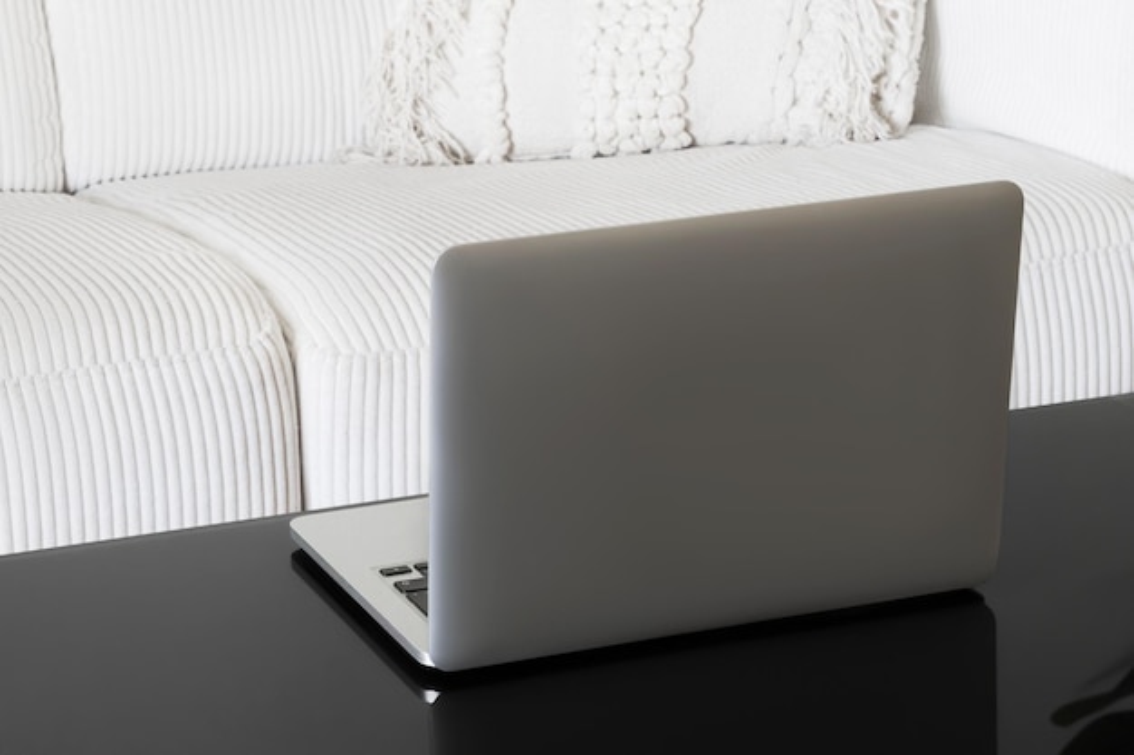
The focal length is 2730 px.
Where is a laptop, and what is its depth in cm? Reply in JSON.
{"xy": [700, 428], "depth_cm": 136.8}
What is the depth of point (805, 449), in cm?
140.0
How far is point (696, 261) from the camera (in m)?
1.342
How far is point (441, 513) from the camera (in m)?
1.337
